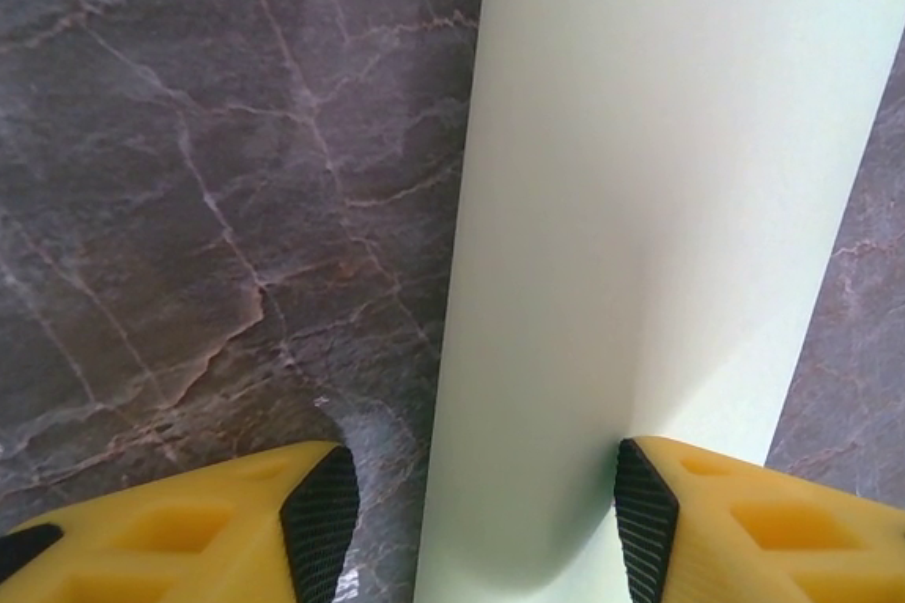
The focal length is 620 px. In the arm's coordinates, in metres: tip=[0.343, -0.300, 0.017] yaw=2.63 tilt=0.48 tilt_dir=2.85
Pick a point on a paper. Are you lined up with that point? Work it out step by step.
Paper: pixel (687, 43)
Spot straight below the gripper: (472, 455)
Offset right in the image ≈ 0.037 m
Offset up in the image ≈ 0.060 m
Image right, in the arm's axes = (cos(yaw), sin(yaw)) = (cos(2.63), sin(2.63)) = (-0.872, 0.490)
Image up, in the arm's axes = (-sin(yaw), cos(yaw)) = (-0.490, -0.872)
Move = offset right × image right + offset up × image up = 0.037 × (-0.872, 0.490) + 0.060 × (-0.490, -0.872) = (-0.062, -0.034) m
New position = tip + move = (0.343, -0.300) + (-0.062, -0.034) = (0.281, -0.334) m
Distance to move = √((-0.062)² + (-0.034)²) = 0.071 m
Lined up (within 0.02 m)? 0.071 ≥ 0.02, so no
